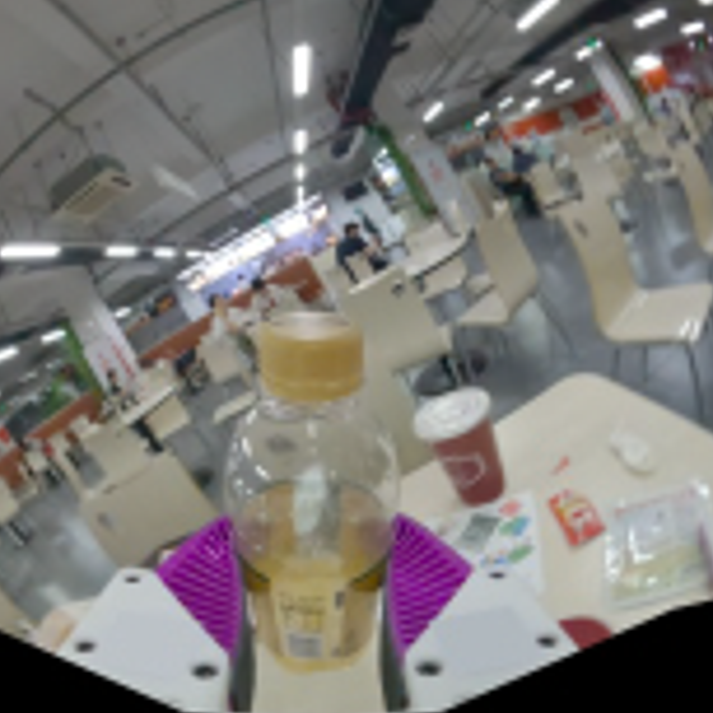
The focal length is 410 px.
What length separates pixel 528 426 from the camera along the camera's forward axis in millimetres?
545

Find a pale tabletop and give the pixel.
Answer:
(654, 445)

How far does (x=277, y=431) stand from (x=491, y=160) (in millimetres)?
7144

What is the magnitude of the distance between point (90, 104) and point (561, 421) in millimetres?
4188

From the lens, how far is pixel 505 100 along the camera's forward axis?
21.234 feet

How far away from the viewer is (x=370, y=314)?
5.609 feet

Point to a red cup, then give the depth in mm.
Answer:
(459,440), 417 mm

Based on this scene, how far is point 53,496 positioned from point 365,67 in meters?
7.410

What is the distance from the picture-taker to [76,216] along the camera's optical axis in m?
3.494

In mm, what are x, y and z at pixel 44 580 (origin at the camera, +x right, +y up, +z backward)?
(-2640, -1979, -2301)

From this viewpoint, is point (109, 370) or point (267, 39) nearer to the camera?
point (267, 39)

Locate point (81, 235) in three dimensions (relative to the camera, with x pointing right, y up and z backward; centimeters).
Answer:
(-401.4, 182.2, -482.0)

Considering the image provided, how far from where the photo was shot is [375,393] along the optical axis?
0.874 m

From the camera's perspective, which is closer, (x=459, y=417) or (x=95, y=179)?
(x=459, y=417)

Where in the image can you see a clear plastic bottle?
[305, 491]

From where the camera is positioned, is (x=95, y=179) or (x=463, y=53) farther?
(x=463, y=53)

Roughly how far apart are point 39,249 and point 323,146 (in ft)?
17.760

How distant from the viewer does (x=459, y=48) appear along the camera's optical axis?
478.1 cm

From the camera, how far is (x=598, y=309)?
1188mm

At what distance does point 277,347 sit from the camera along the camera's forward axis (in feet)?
0.296
